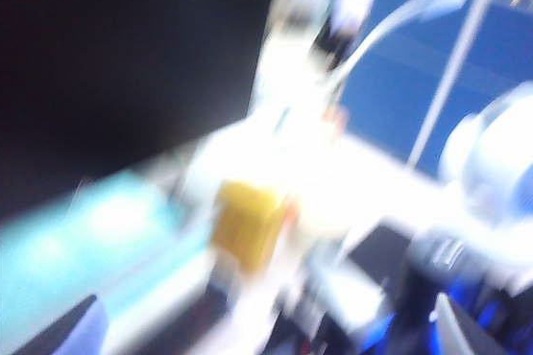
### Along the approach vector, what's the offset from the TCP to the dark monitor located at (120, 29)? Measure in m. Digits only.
0.277

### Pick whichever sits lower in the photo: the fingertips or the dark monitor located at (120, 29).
the fingertips

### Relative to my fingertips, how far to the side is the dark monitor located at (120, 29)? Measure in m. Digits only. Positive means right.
-0.145

